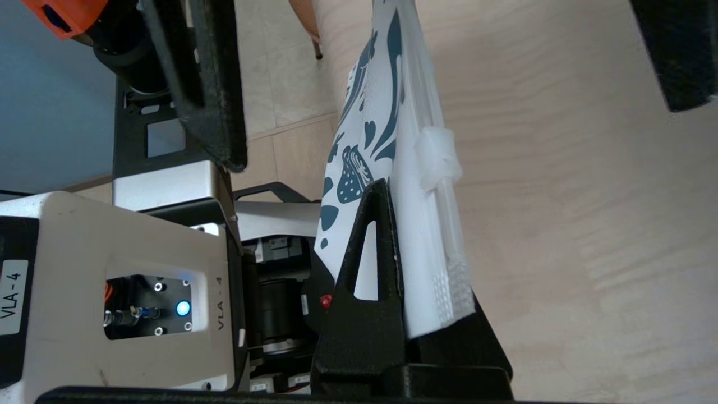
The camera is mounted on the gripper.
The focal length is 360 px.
far object the point at [591, 306] vs the point at [95, 116]: The point at [95, 116]
the point at [330, 106] depth estimate: 124.8 centimeters
depth of the point at [488, 51]: 27.5 centimeters
the point at [668, 318] camera range: 20.3 centimeters
the point at [145, 287] depth: 45.9 centimeters
the point at [330, 106] to the point at [95, 116] straight line: 68.6 centimeters
sensor-to-point at [296, 150] distance: 123.2 centimeters
